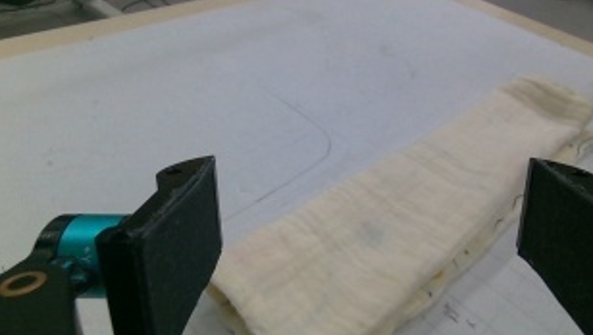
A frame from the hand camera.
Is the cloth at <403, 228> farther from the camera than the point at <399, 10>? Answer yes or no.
no
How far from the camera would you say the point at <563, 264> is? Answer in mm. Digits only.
82
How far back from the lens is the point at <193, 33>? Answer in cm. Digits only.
37.7
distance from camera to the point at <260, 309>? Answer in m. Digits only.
0.160
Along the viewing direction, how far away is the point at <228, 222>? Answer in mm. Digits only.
220
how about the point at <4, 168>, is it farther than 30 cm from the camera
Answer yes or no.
no
